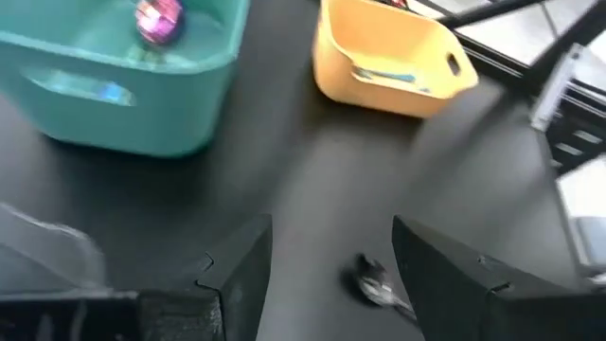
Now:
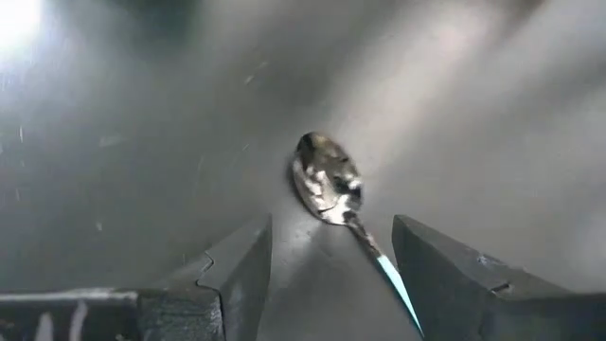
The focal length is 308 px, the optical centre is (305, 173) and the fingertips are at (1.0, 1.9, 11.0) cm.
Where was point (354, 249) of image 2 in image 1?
[401, 321]
